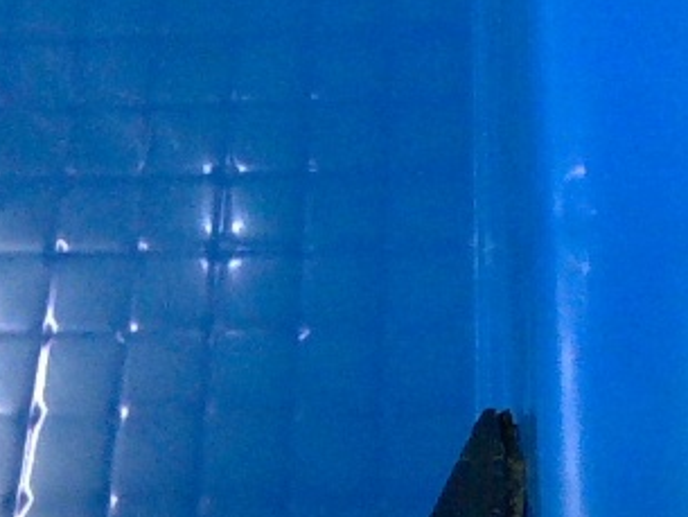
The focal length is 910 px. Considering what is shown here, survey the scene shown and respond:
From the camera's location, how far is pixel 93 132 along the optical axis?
25.8cm

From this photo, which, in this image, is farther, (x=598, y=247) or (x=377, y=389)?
(x=377, y=389)

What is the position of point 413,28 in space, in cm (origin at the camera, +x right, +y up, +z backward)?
(2.0, 6.4, -25.0)

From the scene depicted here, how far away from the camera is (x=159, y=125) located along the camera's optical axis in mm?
255

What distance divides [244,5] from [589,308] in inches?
8.35

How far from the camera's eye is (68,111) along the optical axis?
26.0cm

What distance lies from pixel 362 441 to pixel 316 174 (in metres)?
0.071

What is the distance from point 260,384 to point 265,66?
8.8 centimetres

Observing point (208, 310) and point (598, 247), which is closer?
point (598, 247)

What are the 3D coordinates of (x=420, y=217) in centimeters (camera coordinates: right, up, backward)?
(2.0, 1.1, -23.6)

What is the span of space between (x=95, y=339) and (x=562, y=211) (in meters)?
0.189

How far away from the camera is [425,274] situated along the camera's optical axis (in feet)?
0.759

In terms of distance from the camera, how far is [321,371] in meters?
0.228

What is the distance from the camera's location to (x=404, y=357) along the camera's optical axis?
0.741ft

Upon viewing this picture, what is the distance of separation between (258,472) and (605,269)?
0.168m

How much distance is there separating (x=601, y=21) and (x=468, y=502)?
4.2cm

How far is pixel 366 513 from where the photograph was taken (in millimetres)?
217

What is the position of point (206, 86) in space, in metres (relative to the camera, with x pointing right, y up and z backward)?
(-0.037, 0.047, -0.256)

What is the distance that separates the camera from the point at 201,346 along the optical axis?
0.773 feet

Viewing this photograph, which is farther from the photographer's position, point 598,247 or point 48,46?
point 48,46

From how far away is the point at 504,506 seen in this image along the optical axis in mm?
73
